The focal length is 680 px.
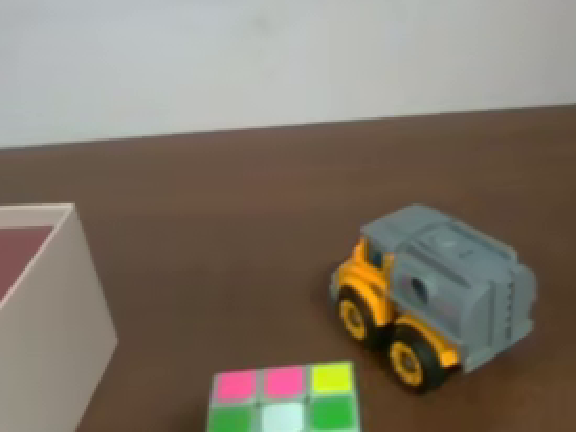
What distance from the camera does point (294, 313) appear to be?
0.394 m

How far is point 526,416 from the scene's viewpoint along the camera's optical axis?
1.019ft

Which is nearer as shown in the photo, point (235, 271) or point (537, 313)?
point (537, 313)

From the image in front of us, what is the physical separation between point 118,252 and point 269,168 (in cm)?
14.6

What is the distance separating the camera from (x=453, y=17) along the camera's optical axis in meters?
0.575

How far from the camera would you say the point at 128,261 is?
46.0cm

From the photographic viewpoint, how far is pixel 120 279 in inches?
17.37

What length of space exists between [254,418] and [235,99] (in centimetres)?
41.5

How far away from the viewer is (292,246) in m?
0.453

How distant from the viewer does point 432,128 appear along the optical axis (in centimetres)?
58.7

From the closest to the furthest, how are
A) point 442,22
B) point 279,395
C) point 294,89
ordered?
1. point 279,395
2. point 442,22
3. point 294,89

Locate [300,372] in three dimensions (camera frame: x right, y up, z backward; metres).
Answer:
(0.005, -0.062, -0.274)

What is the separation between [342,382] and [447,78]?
40.4cm

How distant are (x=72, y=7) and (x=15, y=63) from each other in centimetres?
8.1

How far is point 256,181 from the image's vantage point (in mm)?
540

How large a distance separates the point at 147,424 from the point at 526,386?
0.602 ft

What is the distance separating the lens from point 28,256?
1.183ft

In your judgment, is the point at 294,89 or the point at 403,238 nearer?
the point at 403,238

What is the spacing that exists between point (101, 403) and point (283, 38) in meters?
0.363

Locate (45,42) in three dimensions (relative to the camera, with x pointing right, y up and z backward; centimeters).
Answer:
(-21.9, 15.6, -61.0)

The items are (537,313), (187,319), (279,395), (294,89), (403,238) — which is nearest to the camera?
(279,395)

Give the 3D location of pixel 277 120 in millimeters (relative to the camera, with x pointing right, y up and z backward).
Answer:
(-9, 89, -633)

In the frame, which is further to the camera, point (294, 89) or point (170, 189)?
point (294, 89)
